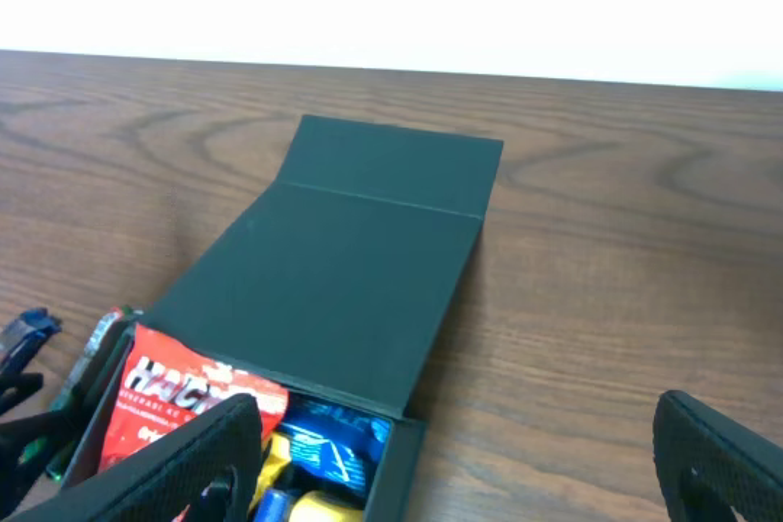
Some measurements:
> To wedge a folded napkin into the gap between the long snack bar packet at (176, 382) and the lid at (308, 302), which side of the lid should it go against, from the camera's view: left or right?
Left
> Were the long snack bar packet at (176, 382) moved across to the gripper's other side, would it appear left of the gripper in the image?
No
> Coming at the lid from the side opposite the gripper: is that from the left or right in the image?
Left
